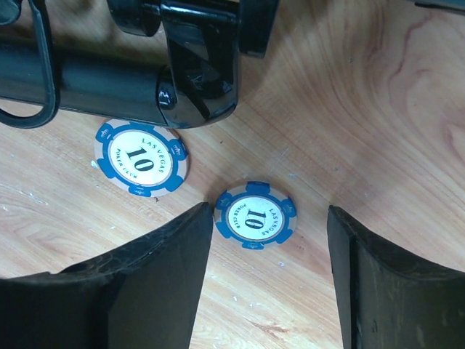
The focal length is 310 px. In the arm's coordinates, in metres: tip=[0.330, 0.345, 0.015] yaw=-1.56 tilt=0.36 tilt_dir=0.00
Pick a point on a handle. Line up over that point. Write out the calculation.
Handle: pixel (84, 86)
Where the gripper would land: (267, 210)
Gap right in the picture: about -0.055 m
Gap up in the picture: about 0.066 m
Picture right, in the arm's axes = (cos(yaw), sin(yaw)) = (cos(-1.56), sin(-1.56)) = (0.011, -1.000)
Picture up, in the arm's axes = (-sin(yaw), cos(yaw)) = (1.000, 0.011)
Move = gap right * picture right + gap up * picture up = -0.055 * (0.011, -1.000) + 0.066 * (1.000, 0.011) = (0.065, 0.056) m
Goal = tip + move = (0.330, 0.345) + (0.065, 0.056) = (0.395, 0.401) m
Distance to move = sqrt(0.065^2 + 0.056^2) = 0.086 m
Lined up to begin with (within 0.02 m)? 0.086 >= 0.02, so no
